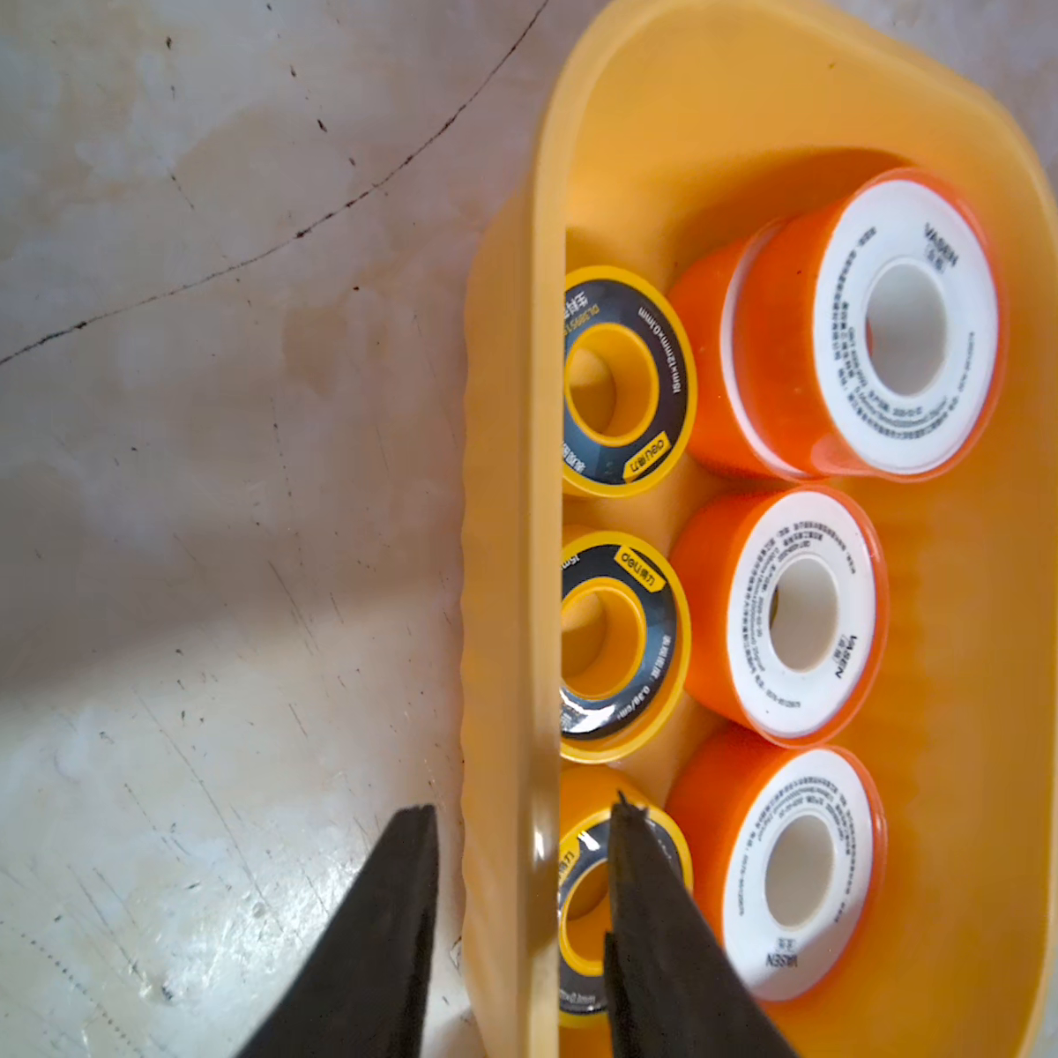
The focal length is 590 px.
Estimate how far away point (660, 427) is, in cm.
15.5
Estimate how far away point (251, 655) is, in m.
0.131
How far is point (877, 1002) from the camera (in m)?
0.172
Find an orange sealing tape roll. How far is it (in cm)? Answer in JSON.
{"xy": [776, 556], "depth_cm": 16.6}
